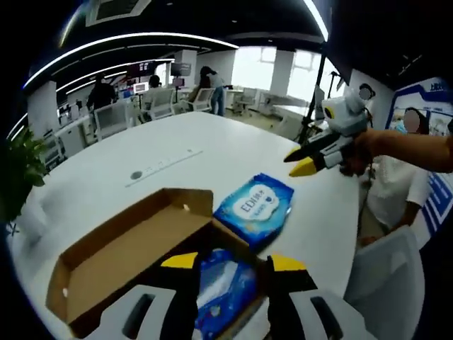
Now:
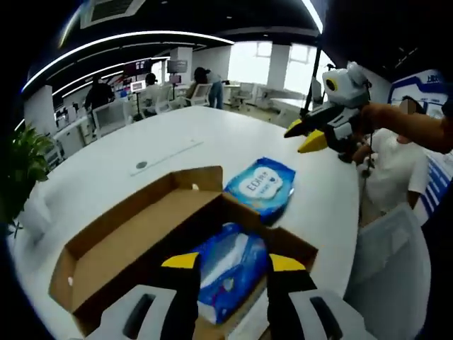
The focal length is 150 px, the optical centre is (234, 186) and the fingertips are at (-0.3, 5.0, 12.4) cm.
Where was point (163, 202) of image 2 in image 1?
[155, 220]
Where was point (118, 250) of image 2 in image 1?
[111, 268]
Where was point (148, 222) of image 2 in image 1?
[140, 241]
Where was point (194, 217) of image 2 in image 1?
[182, 245]
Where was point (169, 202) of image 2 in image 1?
[161, 221]
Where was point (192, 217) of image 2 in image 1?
[180, 245]
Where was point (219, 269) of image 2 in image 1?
[207, 296]
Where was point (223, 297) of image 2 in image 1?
[209, 322]
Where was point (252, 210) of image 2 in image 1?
[241, 239]
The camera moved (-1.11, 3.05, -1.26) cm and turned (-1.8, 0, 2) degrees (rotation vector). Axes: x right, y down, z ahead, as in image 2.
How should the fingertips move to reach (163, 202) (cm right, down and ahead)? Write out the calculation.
Same point in image 1: (155, 220)
Lens distortion: too large to triangulate
Depth ≈ 26.1 cm
Right of the camera ≈ -13.5 cm
Down from the camera ≈ 3.2 cm
From the fingertips = (right, down, depth) - fingertips = (-13.5, 3.2, 26.1) - (-0.3, 5.0, 12.4) = (-13.2, -1.8, 13.7) cm
Is that point where the fingertips would close? no
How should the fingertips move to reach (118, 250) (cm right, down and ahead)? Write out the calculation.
Same point in image 1: (111, 268)
Lens distortion: too large to triangulate
Depth ≈ 14.6 cm
Right of the camera ≈ -15.9 cm
Down from the camera ≈ 8.8 cm
From the fingertips = (right, down, depth) - fingertips = (-15.9, 8.8, 14.6) - (-0.3, 5.0, 12.4) = (-15.6, 3.8, 2.2) cm
Is that point where the fingertips would close? no
